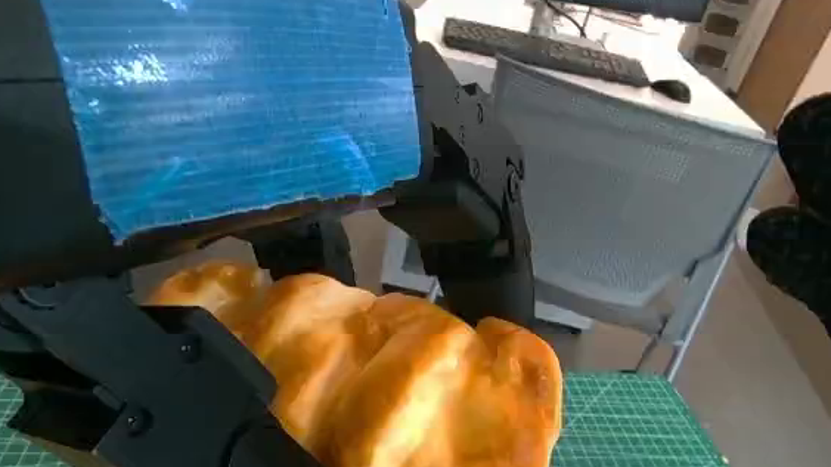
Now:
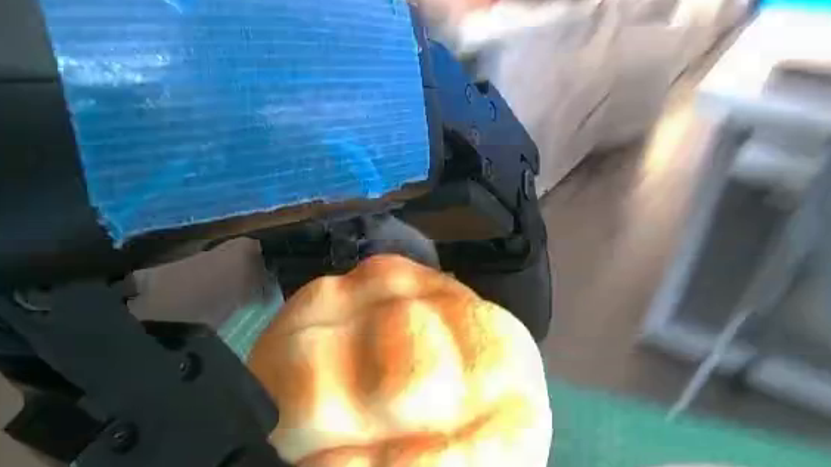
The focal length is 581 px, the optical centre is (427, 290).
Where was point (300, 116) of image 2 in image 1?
moved
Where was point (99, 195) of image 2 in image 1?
on the gripper
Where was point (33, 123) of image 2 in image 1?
on the gripper
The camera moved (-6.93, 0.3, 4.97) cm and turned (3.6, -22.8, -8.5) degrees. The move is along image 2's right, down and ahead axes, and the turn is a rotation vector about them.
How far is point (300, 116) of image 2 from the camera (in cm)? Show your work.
Match in image 1: it moved, so can't triangulate
Estimated depth ≈ 7.0 cm
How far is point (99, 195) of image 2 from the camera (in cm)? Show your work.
Match in image 1: it moves with the camera, so can't triangulate
Estimated depth ≈ 5.6 cm
